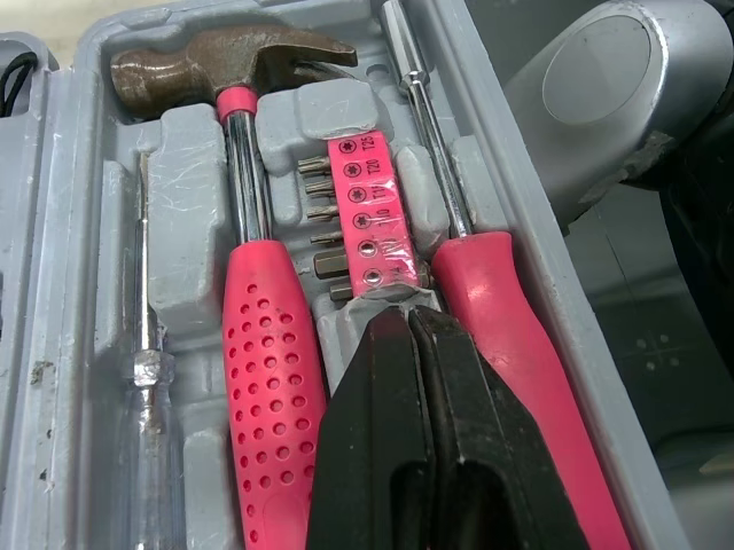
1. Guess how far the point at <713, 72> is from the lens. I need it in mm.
213 millimeters.
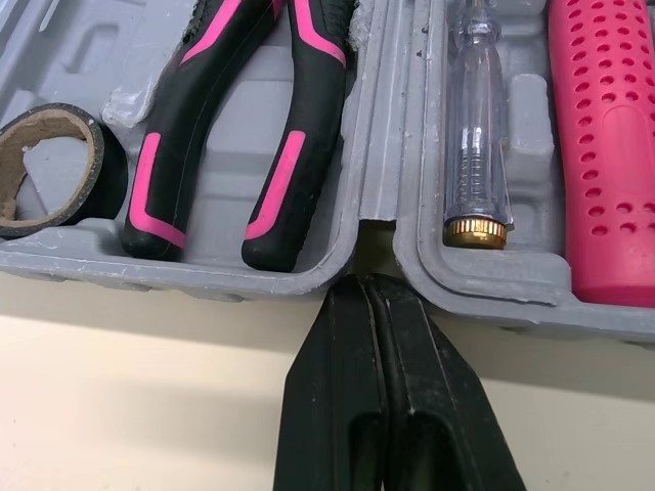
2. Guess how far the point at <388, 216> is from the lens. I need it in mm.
83 millimeters.
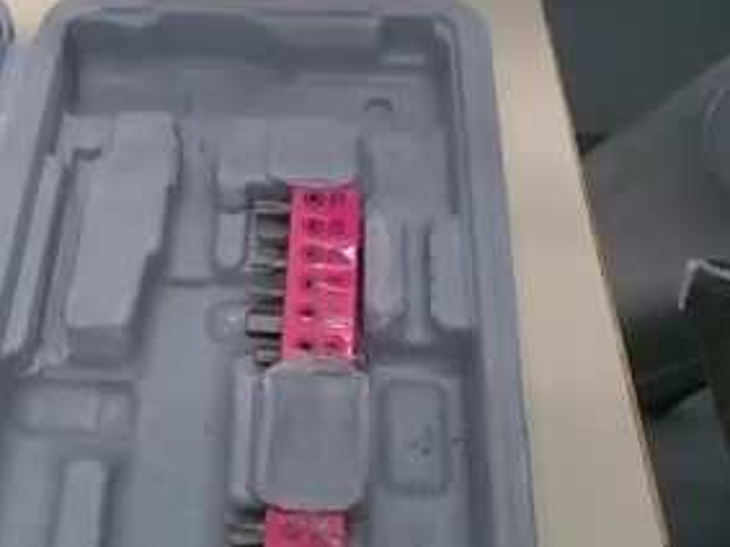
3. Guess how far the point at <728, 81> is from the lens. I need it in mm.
381 millimeters.
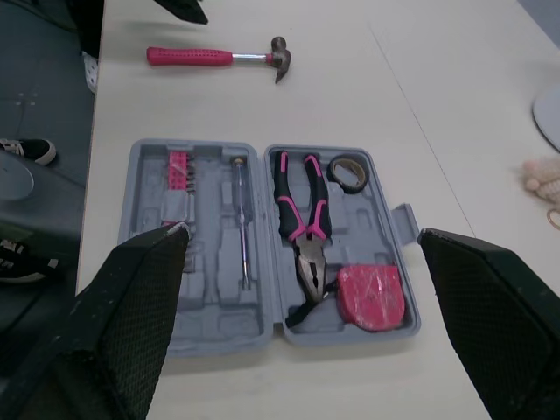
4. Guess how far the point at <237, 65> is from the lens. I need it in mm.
435 millimeters.
